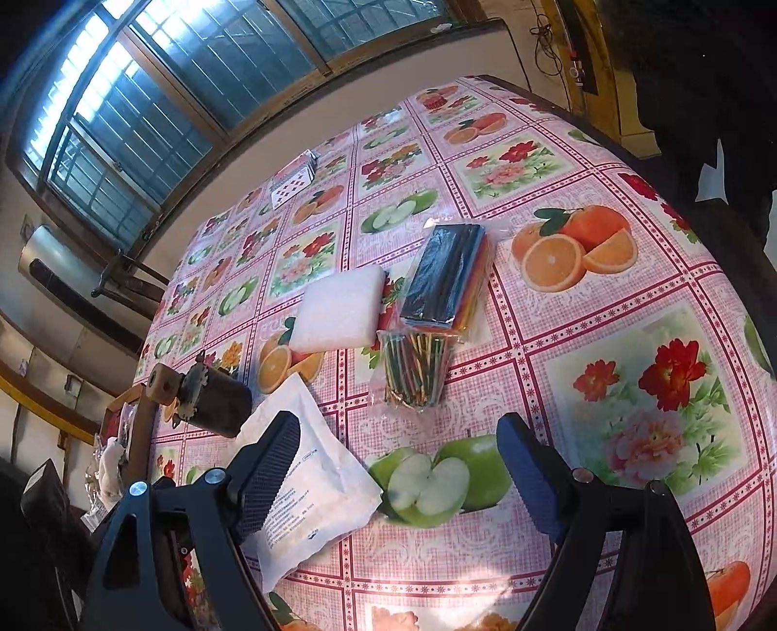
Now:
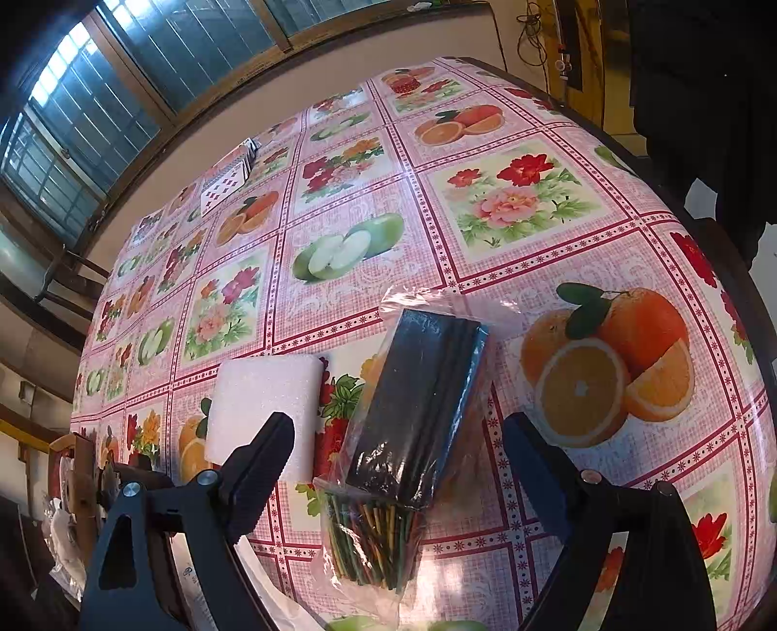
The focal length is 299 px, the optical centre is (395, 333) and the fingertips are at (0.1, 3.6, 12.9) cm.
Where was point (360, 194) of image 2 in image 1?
[407, 180]
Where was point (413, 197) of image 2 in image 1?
[444, 178]
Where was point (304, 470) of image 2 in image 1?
[369, 336]
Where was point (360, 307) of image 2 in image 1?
[410, 240]
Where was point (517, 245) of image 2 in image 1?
[510, 194]
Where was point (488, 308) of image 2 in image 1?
[490, 228]
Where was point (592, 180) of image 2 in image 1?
[562, 151]
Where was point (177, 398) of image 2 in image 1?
[261, 324]
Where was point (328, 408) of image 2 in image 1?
[388, 298]
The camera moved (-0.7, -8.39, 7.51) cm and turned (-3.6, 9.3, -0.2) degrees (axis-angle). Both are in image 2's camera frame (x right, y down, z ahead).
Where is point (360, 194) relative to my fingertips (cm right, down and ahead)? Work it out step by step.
In image 1: (407, 180)
Lens distortion: too large to triangulate
Depth by eye ≈ 23.1 cm
Right of the camera ≈ -3.0 cm
Down from the camera ≈ -11.6 cm
Offset = (right, down, depth) - fingertips = (-3.0, -11.6, 23.1) - (0.1, 3.6, 12.9) = (-3.1, -15.2, 10.2) cm
Between the fingers? no
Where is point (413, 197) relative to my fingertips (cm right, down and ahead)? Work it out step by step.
In image 1: (444, 178)
Lens distortion: too large to triangulate
Depth by eye ≈ 20.6 cm
Right of the camera ≈ 1.4 cm
Down from the camera ≈ -10.1 cm
Offset = (right, down, depth) - fingertips = (1.4, -10.1, 20.6) - (0.1, 3.6, 12.9) = (1.3, -13.7, 7.7) cm
Between the fingers? no
